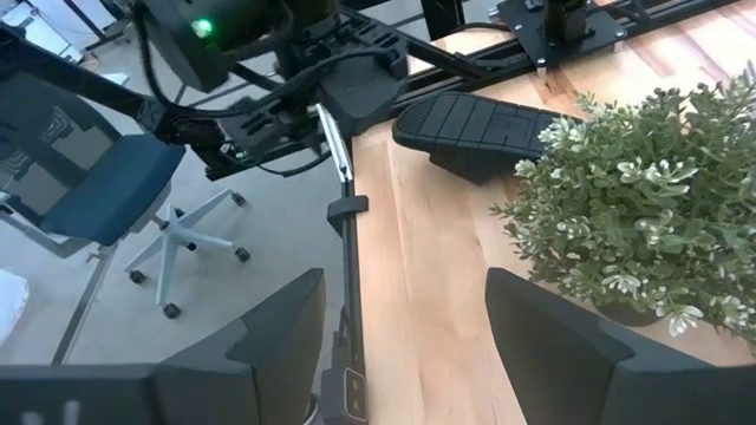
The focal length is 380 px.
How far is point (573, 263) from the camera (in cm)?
25.3
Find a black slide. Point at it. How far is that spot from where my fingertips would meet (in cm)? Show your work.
Where the fingertips would meet: at (410, 280), depth ≈ 10.9 cm
Black slide: at (476, 131), depth ≈ 45.0 cm
Forward = object depth - fingertip depth = 45.0 - 10.9 = 34.1 cm
Right of the fingertips ≈ 11.1 cm
Down from the fingertips ≈ -11.7 cm
Distance = √(forward² + right² + down²) = √(34.1² + 11.1² + (-11.7)²) = 37.7 cm
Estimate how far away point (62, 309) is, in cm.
206.9
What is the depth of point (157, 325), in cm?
174.3
